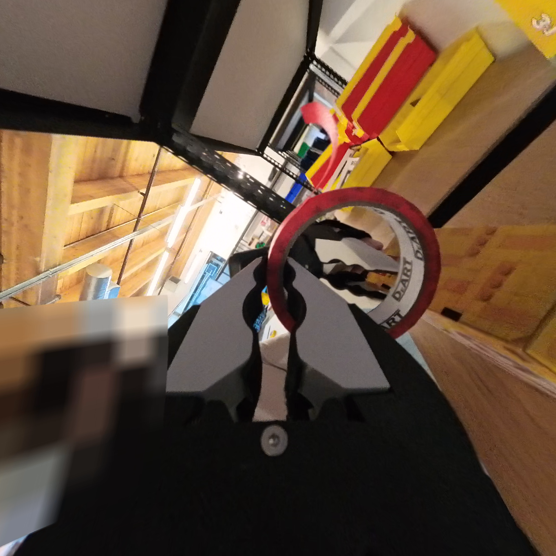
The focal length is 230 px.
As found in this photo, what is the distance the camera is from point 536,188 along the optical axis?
336 millimetres

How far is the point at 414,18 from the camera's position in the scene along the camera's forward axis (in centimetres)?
73.0

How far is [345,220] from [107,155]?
3.159m

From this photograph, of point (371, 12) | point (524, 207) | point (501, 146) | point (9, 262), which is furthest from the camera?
point (9, 262)

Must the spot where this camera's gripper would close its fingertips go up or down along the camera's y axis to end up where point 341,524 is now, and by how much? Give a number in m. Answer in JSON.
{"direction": "down", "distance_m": 0.055}

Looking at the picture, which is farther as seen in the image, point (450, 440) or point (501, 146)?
point (501, 146)

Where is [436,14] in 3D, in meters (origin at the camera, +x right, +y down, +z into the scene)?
(0.453, -0.755, 0.668)

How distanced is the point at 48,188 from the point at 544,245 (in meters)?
2.436

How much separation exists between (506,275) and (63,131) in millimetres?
460

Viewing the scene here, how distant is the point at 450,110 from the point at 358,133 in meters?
0.343

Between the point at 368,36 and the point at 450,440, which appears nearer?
the point at 450,440

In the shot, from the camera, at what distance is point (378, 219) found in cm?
73.2

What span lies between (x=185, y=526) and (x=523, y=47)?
100.5 centimetres

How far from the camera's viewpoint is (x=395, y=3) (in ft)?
2.401

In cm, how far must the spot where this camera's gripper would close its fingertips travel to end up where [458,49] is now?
93.6

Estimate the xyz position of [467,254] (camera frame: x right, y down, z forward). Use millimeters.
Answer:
(116, -14, 142)

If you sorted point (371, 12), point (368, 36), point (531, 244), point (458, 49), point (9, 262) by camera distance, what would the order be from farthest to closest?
point (9, 262) > point (368, 36) > point (371, 12) > point (458, 49) > point (531, 244)

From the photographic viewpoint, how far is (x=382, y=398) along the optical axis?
6.2 cm

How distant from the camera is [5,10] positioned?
0.208 meters

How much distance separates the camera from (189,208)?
4.686 metres

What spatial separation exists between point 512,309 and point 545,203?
0.348 meters

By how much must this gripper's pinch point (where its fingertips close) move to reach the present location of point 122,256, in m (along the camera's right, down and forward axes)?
(-3.023, -0.408, 4.396)

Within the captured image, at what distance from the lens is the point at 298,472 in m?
0.045

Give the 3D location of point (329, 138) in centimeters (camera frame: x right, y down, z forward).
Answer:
(48.8, -132.2, 221.6)

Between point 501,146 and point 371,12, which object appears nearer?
point 501,146

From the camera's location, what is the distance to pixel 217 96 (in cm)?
65.9

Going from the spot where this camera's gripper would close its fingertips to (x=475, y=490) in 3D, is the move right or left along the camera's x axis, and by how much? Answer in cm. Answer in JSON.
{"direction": "right", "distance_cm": 4.1}
